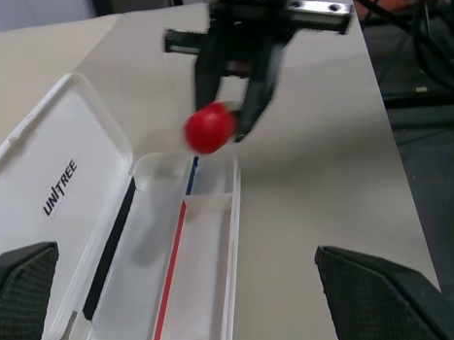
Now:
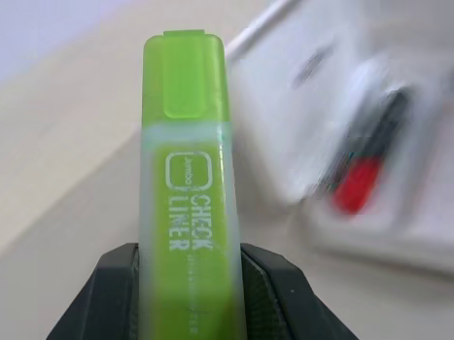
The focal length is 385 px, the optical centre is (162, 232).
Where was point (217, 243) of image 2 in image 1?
moved
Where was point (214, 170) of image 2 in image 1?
moved
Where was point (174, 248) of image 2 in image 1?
moved
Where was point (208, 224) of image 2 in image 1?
moved
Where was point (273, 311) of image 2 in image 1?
on the gripper
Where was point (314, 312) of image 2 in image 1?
on the gripper
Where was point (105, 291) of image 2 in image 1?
on the gripper
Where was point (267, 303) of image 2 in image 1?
on the gripper
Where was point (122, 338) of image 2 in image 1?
on the gripper
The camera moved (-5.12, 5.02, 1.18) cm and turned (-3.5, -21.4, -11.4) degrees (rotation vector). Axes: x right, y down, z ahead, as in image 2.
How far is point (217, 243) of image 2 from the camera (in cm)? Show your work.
Match in image 1: it moved, so can't triangulate
Depth: about 8.4 cm
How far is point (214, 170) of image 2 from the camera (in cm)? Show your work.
Match in image 1: it moved, so can't triangulate
Depth: about 9.0 cm
